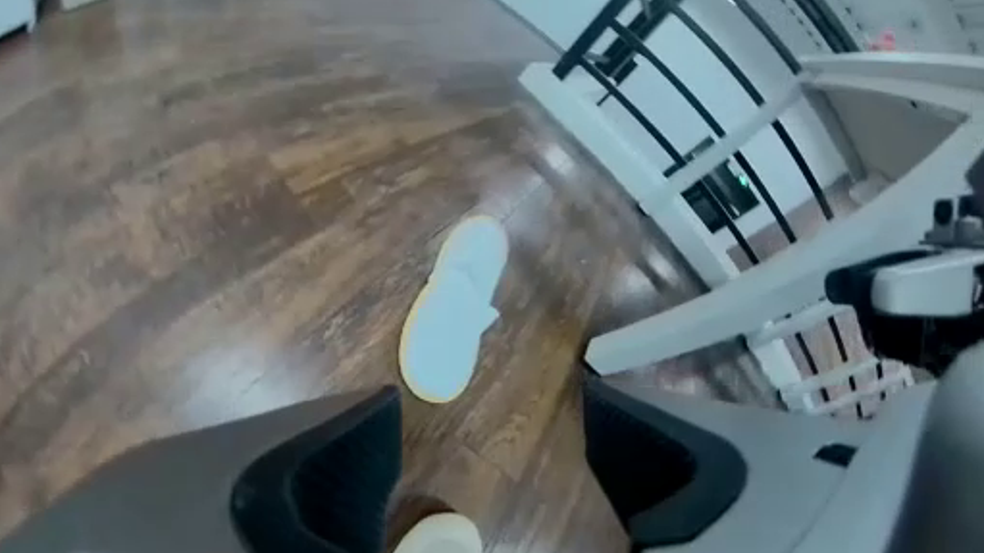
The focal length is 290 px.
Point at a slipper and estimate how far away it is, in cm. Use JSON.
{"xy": [447, 311], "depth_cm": 41.9}
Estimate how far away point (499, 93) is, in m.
0.92
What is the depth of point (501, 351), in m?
0.44
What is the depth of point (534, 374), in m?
0.45
